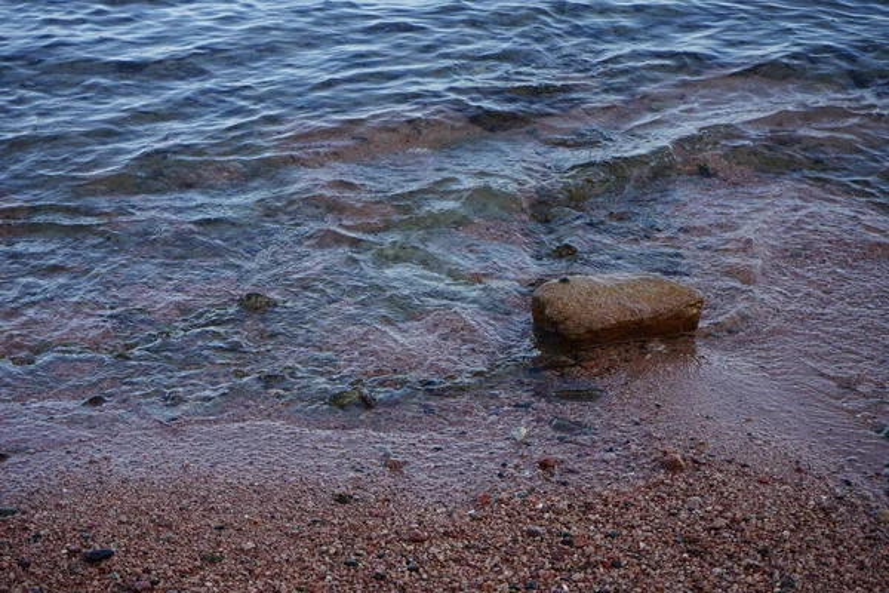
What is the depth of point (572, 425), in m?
5.207
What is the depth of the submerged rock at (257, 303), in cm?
649.2
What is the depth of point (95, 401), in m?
5.465
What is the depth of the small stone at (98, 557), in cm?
415.2
